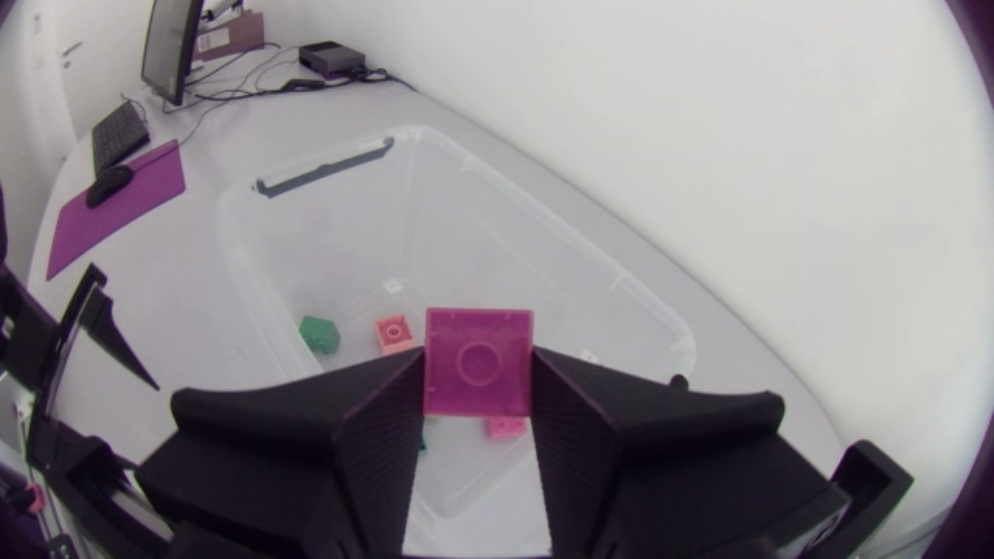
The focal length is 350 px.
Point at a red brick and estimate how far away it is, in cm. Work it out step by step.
Location: (477, 361)
Opposite edges: (477, 415), (479, 309)
Size in pixels = sqrt((479 - 477)**2 + (415 - 309)**2) = 106 px
Physical size ~ 3.1 cm
Distance from the camera = focal length * physical size / size in pixels = 350 * 3.1 / 106 = 10.2 cm
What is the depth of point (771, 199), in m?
0.367
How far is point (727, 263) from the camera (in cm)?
45.7
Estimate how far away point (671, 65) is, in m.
0.390
